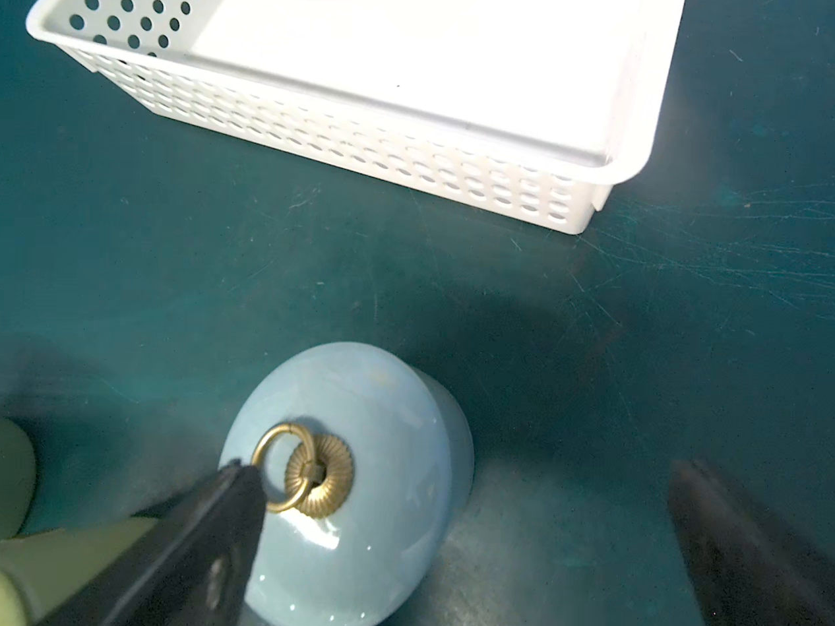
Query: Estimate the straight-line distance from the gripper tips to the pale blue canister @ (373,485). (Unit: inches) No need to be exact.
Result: 2 in
